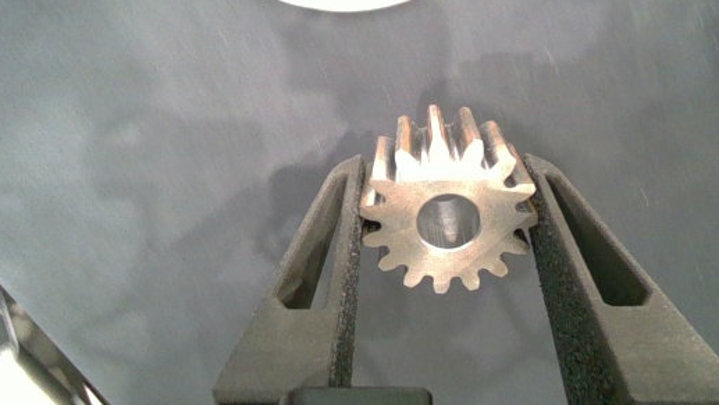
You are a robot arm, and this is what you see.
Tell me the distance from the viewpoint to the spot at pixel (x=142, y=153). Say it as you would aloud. Eight inches.
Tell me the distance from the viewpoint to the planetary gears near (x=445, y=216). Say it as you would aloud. Four inches.
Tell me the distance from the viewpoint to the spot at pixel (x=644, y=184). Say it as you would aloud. Seven inches.
